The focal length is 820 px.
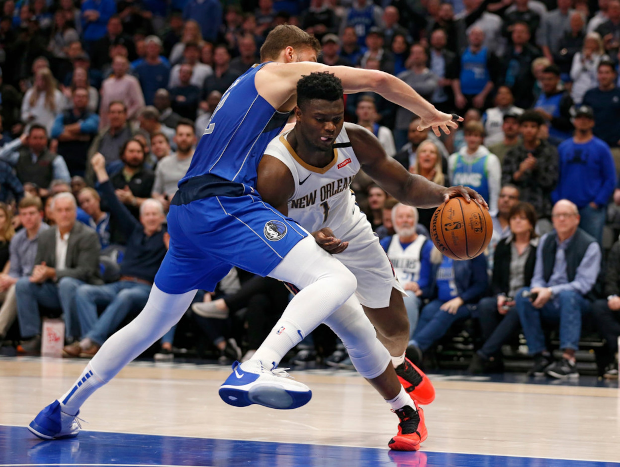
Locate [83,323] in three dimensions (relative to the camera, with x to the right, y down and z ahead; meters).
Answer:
(-2.28, 0.90, 8.27)

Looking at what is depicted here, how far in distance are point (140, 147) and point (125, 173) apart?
350 mm

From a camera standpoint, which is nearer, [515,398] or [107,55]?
[515,398]

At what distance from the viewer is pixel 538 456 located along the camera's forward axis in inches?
136

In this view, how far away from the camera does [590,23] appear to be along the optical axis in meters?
10.9

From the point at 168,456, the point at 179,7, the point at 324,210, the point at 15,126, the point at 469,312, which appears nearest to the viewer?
the point at 168,456

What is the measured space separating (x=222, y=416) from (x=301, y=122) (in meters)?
1.97

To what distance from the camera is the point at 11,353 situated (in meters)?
8.53

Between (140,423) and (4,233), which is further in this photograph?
(4,233)

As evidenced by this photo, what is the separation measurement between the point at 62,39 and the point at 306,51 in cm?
1191

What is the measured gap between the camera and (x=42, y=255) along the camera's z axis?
8.74 m

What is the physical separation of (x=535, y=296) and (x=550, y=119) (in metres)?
2.97

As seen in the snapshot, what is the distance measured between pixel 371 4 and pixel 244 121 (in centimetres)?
956

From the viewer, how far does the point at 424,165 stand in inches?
330

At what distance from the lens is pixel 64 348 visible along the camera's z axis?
26.5ft

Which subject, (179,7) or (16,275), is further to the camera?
(179,7)

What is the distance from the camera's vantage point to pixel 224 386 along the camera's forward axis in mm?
2723

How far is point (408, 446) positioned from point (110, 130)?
26.1 feet

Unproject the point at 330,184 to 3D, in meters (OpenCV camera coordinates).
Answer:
(0.09, -0.22, 3.72)

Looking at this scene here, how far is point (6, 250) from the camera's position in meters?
9.44

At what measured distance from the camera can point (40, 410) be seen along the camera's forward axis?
450 cm

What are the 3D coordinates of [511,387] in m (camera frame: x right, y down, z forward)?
(1.57, 1.20, 6.41)

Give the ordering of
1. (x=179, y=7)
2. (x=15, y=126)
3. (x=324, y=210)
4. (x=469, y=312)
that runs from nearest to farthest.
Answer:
(x=324, y=210) < (x=469, y=312) < (x=15, y=126) < (x=179, y=7)
